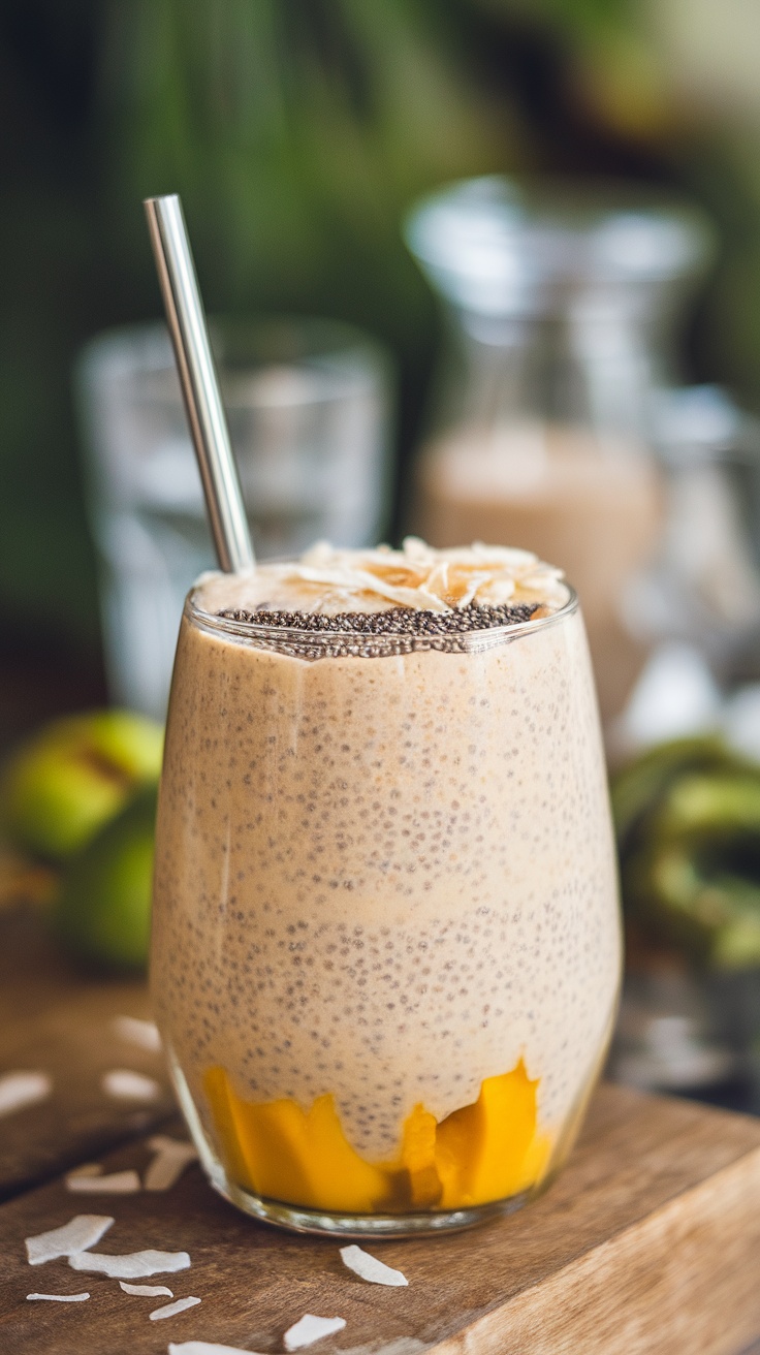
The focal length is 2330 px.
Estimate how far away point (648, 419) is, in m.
0.641
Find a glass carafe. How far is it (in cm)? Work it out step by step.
Position in the image: (552, 381)
Endpoints: (541, 190), (606, 719)
Span in pixels = √((606 - 541)² + (719 - 190)²) = 533 px
Physical span ≈ 14.3 cm
Distance = focal length · physical span / span in pixels = 2330 · 14.3 / 533 = 62.5 cm
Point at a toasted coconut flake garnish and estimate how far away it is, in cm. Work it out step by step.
Position in the image: (391, 580)
Endpoints: (199, 589), (560, 574)
Span in pixels = √((560 - 199)² + (589 - 574)²) = 361 px
Physical span ≈ 5.5 cm
Distance = focal length · physical span / span in pixels = 2330 · 5.5 / 361 = 35.5 cm
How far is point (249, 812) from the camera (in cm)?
33.9
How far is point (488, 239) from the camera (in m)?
0.613
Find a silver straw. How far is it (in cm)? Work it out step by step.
Position in the image: (200, 383)
Endpoints: (160, 199), (239, 571)
Span in pixels = √((239 - 160)² + (571 - 199)²) = 380 px
Physical span ≈ 6.0 cm
Distance = focal length · physical span / span in pixels = 2330 · 6.0 / 380 = 36.8 cm
